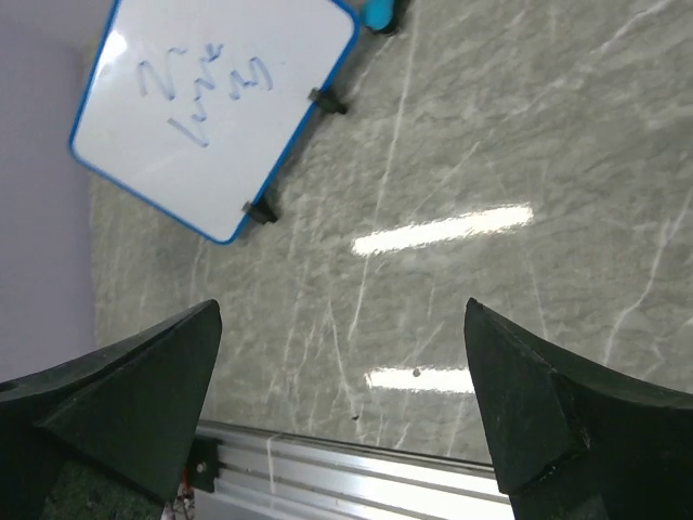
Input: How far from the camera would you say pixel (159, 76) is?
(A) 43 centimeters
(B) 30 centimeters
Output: (A) 43 centimeters
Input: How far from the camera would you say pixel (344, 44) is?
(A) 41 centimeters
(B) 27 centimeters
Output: (A) 41 centimeters
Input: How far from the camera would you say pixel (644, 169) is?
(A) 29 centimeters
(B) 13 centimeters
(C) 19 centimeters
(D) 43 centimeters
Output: (A) 29 centimeters
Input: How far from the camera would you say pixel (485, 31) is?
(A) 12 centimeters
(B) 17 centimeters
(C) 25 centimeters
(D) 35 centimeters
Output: (D) 35 centimeters
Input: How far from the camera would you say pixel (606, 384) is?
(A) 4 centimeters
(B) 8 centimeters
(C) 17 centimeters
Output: (B) 8 centimeters
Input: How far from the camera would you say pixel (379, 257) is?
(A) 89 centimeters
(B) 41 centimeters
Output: (B) 41 centimeters
